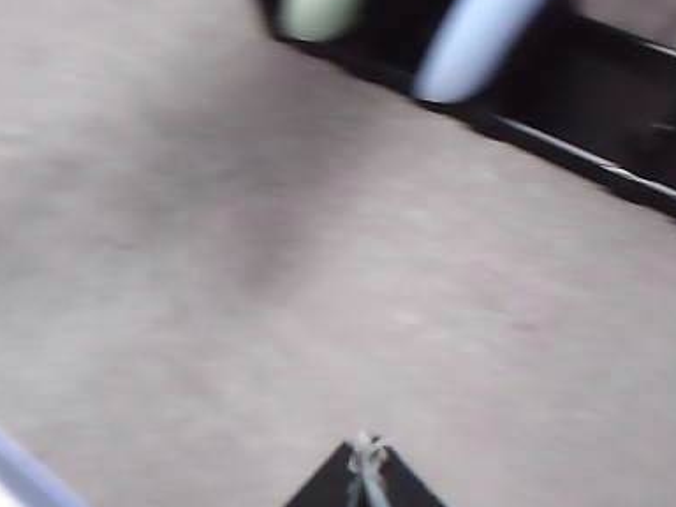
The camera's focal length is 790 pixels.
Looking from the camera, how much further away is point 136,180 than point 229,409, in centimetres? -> 10.9
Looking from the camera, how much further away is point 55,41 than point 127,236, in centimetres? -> 12.0
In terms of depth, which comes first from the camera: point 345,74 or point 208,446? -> point 208,446
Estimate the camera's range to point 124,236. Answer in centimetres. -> 60.2
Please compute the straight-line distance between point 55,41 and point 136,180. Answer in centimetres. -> 18.4
